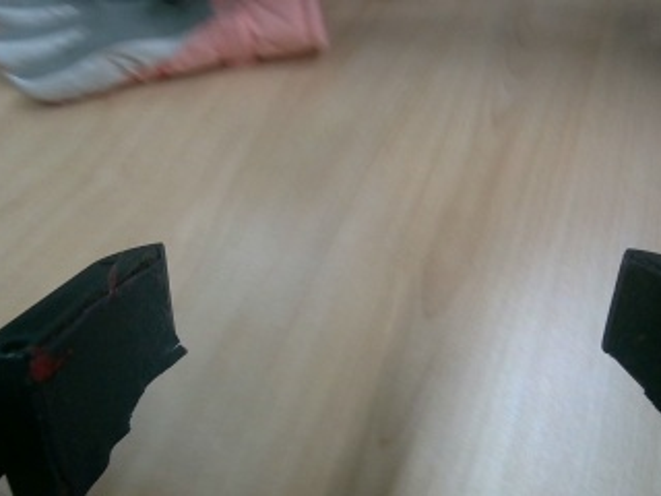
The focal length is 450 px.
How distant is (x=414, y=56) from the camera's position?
289 mm

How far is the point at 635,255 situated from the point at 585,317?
13.6 centimetres

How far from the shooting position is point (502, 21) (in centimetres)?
30.5

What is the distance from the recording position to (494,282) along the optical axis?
8.24 inches

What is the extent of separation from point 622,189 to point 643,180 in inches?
0.55

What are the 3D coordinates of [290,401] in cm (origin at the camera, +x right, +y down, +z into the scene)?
(-1.7, 6.4, 18.7)

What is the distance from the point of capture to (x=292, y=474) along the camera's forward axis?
0.568ft

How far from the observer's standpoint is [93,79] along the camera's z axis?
26.6cm

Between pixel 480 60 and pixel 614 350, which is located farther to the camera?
pixel 480 60

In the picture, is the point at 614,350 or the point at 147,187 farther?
the point at 147,187

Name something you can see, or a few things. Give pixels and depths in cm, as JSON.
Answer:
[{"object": "glove", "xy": [116, 42], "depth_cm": 25.9}]

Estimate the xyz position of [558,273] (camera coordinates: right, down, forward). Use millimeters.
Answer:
(109, 12, 210)

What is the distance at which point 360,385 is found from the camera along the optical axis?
0.19 metres

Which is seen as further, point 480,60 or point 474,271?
point 480,60

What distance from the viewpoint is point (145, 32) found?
10.30 inches

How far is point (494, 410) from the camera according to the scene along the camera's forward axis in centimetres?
18.1

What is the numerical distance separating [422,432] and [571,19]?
29.5cm

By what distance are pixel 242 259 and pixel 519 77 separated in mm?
205
